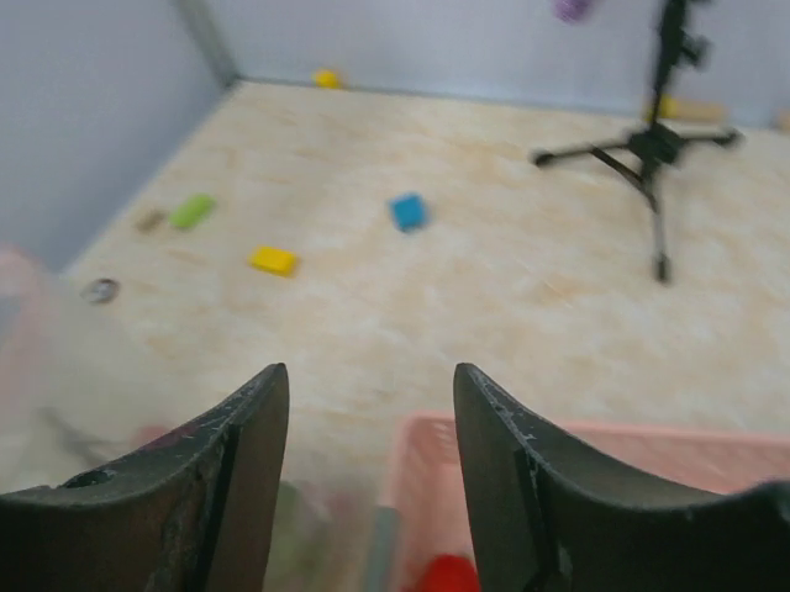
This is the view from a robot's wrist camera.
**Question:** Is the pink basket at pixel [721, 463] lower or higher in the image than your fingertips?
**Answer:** lower

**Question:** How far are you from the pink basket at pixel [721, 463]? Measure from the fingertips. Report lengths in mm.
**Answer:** 282 millimeters

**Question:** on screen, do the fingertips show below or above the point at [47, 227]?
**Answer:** below

